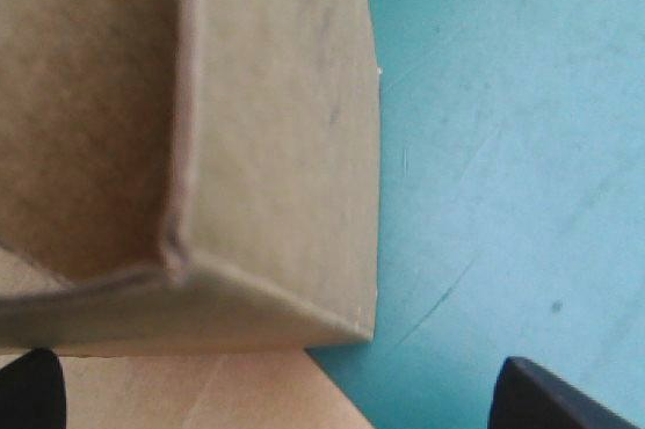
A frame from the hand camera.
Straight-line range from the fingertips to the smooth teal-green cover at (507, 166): one hundred forty-three millimetres.
